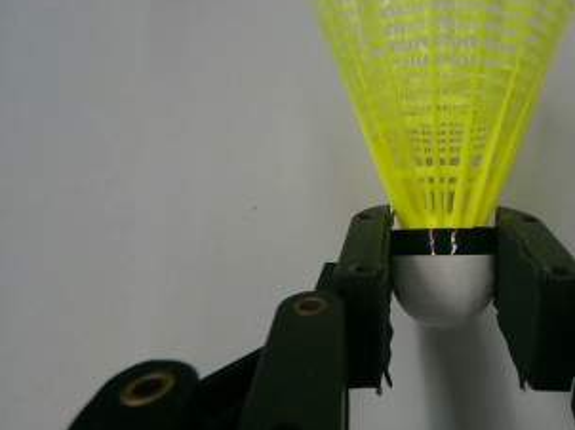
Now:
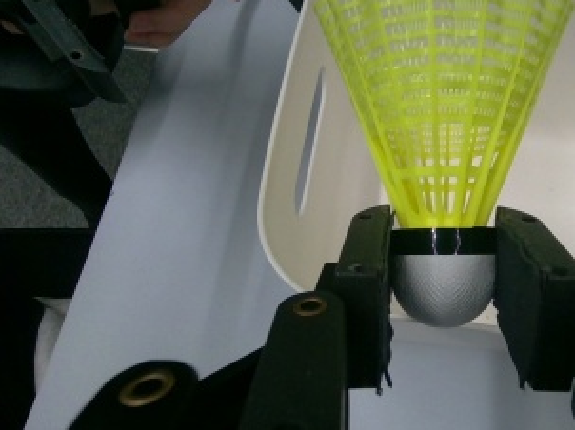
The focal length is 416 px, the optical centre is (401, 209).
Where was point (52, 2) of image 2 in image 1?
out of view
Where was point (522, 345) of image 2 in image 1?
on the gripper
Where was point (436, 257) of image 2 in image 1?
moved
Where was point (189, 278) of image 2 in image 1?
out of view
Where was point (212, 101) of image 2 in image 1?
out of view
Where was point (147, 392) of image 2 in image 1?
on the gripper
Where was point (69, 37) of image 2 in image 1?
out of view
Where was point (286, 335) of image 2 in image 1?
on the gripper
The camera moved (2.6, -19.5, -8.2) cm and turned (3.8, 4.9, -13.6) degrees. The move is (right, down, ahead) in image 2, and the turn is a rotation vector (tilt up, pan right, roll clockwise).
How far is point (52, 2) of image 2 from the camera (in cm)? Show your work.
Match in image 1: out of view, so can't triangulate
Depth by eye: about 16.2 cm
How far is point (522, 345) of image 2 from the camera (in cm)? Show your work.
Match in image 1: it moves with the camera, so can't triangulate
Depth by eye: about 7.8 cm
